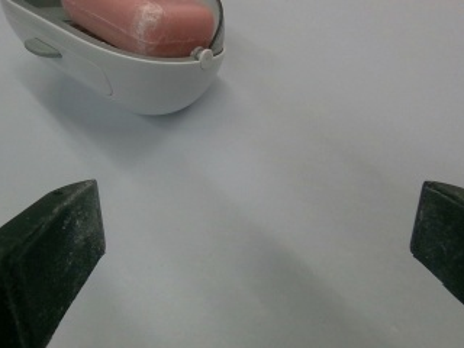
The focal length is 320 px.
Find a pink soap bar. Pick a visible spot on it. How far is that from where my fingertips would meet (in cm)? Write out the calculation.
Where the fingertips would meet: at (256, 192), depth ≈ 11.2 cm
Pink soap bar: at (155, 28), depth ≈ 15.2 cm
Ahead = object depth - fingertip depth = 15.2 - 11.2 = 4.0 cm
Right of the fingertips ≈ -4.5 cm
Down from the fingertips ≈ -7.7 cm
Total distance = √(ahead² + right² + down²) = √(4.0² + (-4.5)² + (-7.7)²) = 9.8 cm
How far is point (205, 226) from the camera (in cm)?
16.1
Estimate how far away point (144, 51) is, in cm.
15.6
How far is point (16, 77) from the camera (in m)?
0.224
